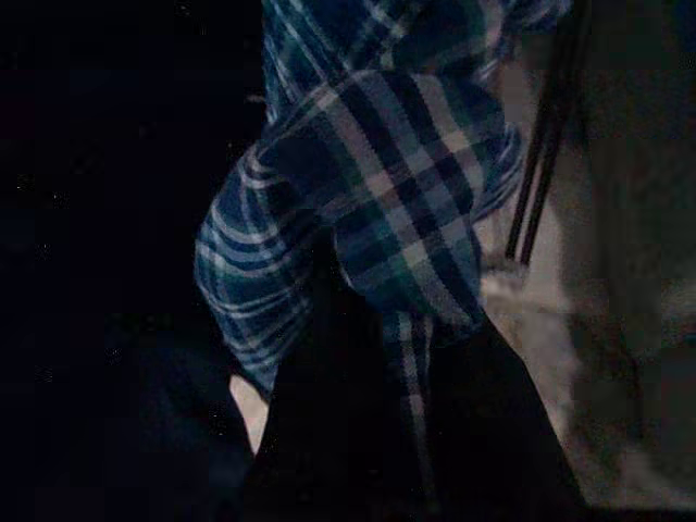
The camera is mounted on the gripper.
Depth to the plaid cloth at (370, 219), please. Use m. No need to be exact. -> 0.06 metres.
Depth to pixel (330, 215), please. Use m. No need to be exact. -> 0.06 metres.
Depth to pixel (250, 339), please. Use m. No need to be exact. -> 0.10 metres.
